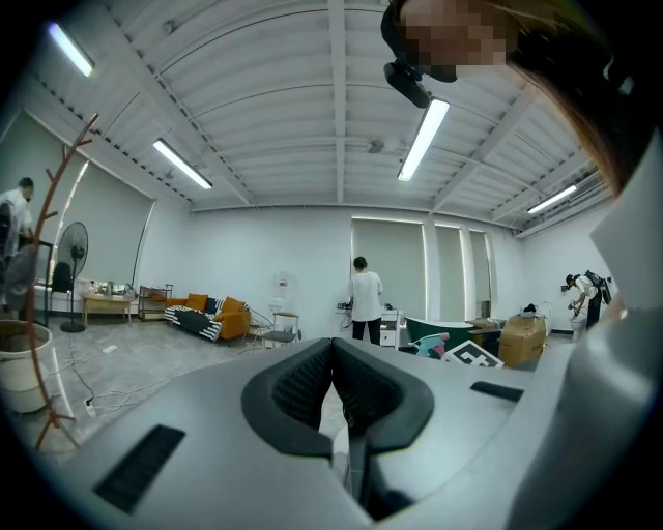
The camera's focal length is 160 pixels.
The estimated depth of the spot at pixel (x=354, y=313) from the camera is 2.2 metres.
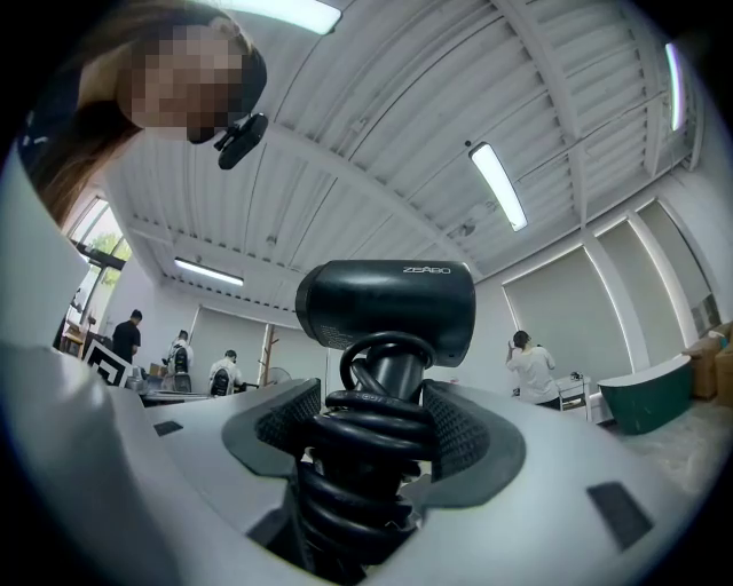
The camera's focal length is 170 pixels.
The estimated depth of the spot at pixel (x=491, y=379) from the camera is 2.6 metres.
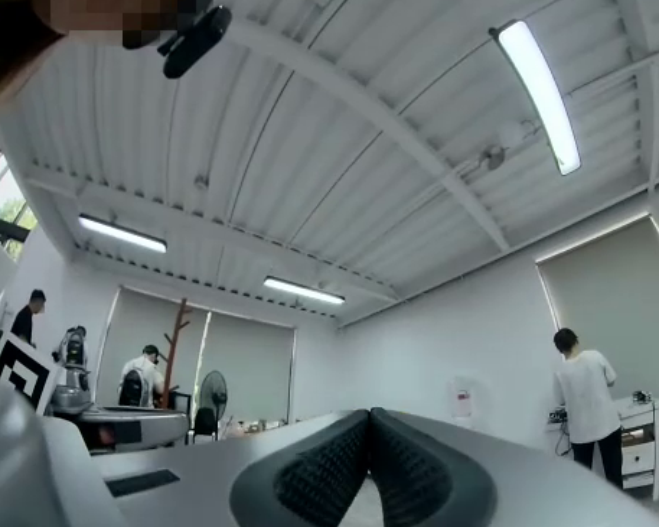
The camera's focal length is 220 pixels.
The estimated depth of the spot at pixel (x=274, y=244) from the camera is 3.2 metres.
